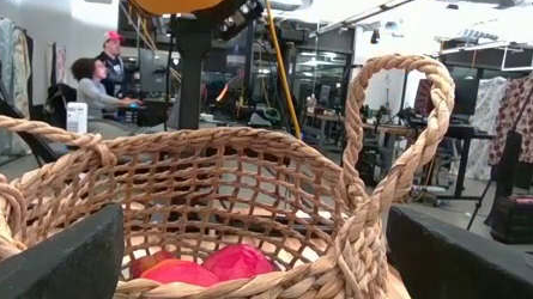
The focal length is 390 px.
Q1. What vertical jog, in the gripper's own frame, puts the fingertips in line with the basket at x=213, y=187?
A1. The gripper should go 11.7 cm down.

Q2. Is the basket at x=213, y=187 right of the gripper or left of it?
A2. Left, I think.

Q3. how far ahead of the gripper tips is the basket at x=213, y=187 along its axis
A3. 26.7 cm more.

